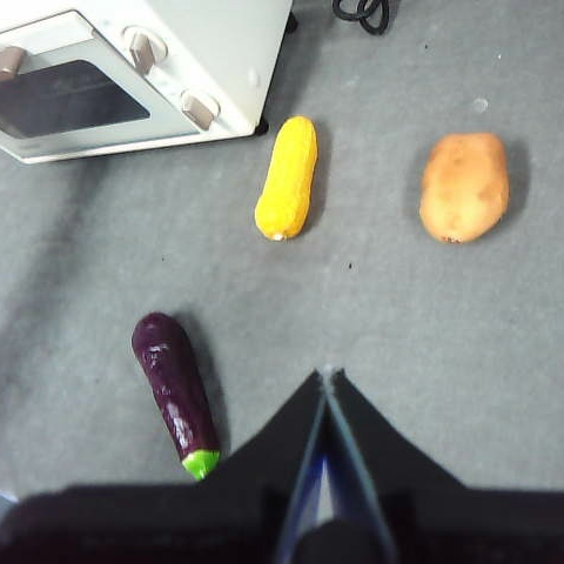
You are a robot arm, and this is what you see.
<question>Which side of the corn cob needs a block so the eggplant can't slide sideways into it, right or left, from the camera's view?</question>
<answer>left</answer>
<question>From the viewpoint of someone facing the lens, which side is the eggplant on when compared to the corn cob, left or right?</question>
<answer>right</answer>
